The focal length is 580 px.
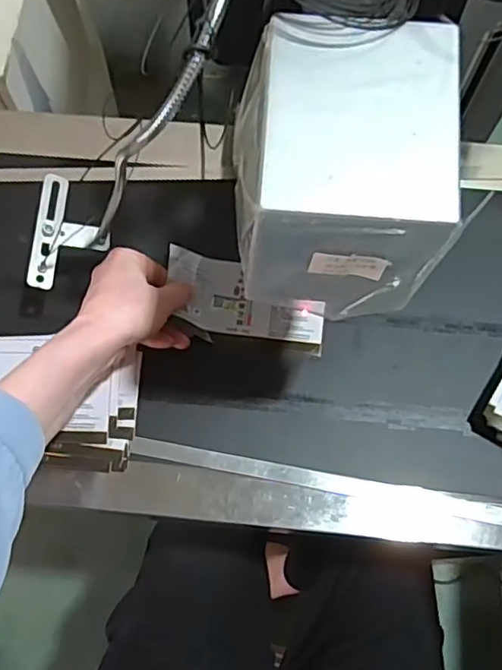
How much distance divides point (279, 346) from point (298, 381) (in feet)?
0.120

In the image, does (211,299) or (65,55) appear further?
(65,55)

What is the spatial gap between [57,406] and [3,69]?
60.8 centimetres

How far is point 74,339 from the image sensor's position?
41.8 cm

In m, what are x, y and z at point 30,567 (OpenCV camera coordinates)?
(-0.429, 0.454, 1.036)

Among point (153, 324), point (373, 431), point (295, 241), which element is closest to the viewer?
point (295, 241)

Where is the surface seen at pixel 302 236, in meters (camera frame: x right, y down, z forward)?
(0.024, -0.045, 0.307)

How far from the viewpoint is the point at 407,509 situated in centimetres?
49.9

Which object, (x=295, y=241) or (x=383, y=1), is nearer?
(x=295, y=241)

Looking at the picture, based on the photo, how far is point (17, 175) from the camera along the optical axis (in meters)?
0.635

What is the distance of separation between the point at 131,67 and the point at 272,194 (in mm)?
1114

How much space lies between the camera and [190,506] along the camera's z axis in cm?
48.3

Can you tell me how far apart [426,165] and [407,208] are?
1.00 inches

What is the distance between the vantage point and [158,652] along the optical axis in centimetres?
57.1

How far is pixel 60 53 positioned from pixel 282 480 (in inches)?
33.70

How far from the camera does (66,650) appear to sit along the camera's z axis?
39.71 inches

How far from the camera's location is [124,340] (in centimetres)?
45.0

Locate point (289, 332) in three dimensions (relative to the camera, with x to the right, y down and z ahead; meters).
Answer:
(0.033, 0.004, 0.548)

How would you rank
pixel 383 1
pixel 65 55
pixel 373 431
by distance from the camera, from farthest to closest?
pixel 65 55, pixel 373 431, pixel 383 1

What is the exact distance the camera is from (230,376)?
0.524 meters

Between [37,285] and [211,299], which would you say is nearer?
[37,285]

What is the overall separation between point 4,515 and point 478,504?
0.391 m

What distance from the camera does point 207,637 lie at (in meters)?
0.584
